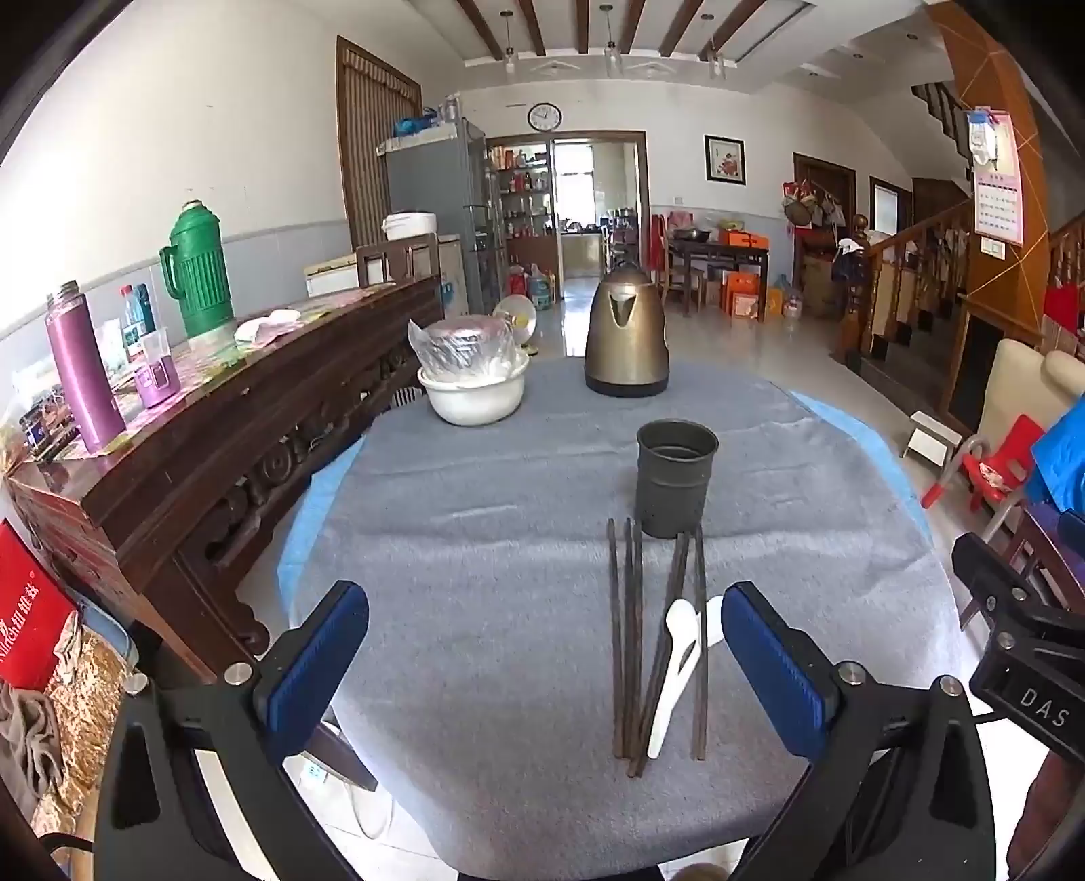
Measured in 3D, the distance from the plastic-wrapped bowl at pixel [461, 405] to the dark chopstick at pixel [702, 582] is 42.9 cm.
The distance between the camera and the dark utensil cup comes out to 38.6 cm.
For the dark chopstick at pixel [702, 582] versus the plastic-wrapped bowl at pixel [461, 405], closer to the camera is the dark chopstick.
